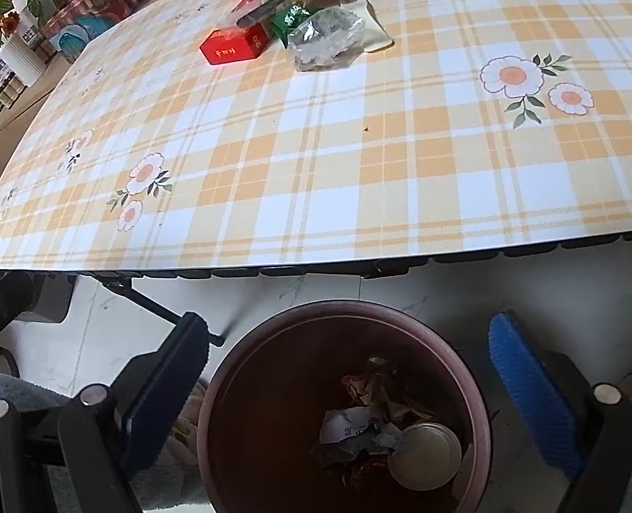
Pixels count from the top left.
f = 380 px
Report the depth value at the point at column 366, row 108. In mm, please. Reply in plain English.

In camera coordinates, the point at column 366, row 108 has a depth of 213 mm.

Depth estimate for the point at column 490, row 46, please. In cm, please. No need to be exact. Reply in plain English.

The camera sees the point at column 490, row 46 at a depth of 20 cm.

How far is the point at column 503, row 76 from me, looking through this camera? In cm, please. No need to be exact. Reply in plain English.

In this image, the depth of the point at column 503, row 76 is roughly 19 cm.

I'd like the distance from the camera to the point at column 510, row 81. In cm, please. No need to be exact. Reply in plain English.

The camera sees the point at column 510, row 81 at a depth of 18 cm.

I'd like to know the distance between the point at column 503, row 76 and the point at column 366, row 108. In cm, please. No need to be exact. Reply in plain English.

The real-world distance between the point at column 503, row 76 and the point at column 366, row 108 is approximately 9 cm.

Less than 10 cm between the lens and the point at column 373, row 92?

no

